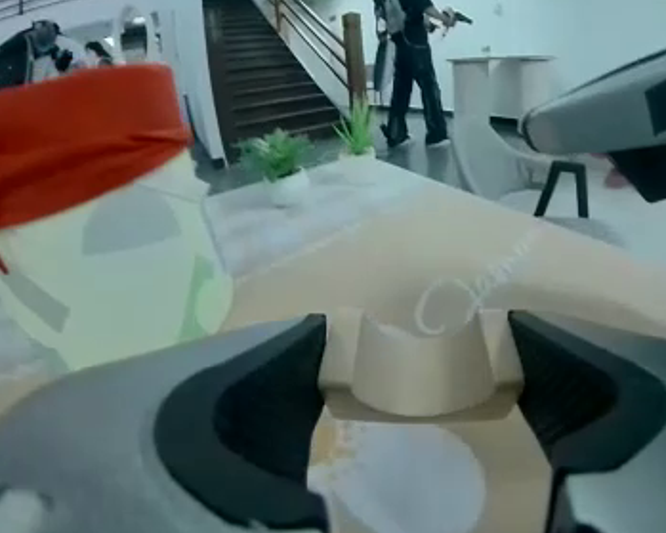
Input: Please give distance of pixel column 308, row 193 from pixel column 542, row 18.
[1] 299 cm
[2] 507 cm
Output: [1] 299 cm
Input: Estimate how far pixel column 621, row 132 lies from pixel column 626, row 25 in the physical scene.
[1] 287 cm
[2] 464 cm
Output: [1] 287 cm
Input: What's the camera's distance to pixel column 329, row 426?
[1] 16 cm
[2] 26 cm
Output: [1] 16 cm
Input: Pixel column 308, row 193 is how far from the camera?
[1] 43 cm
[2] 24 cm
Output: [1] 43 cm
Input: Range to pixel column 542, row 18?
[1] 148 cm
[2] 70 cm
[3] 33 cm
Output: [1] 148 cm
Input: How far away does pixel column 520, row 274 sit from the point where this was shot?
[1] 21 cm
[2] 36 cm
Output: [1] 21 cm
Input: Find how much deeper pixel column 626, row 25 is than pixel column 621, row 132 in this image.
[1] 17 cm
[2] 50 cm
[3] 87 cm
[4] 29 cm
Output: [3] 87 cm
Input: Pixel column 569, row 56 is how far from the camera?
[1] 63 cm
[2] 150 cm
[3] 97 cm
Output: [2] 150 cm
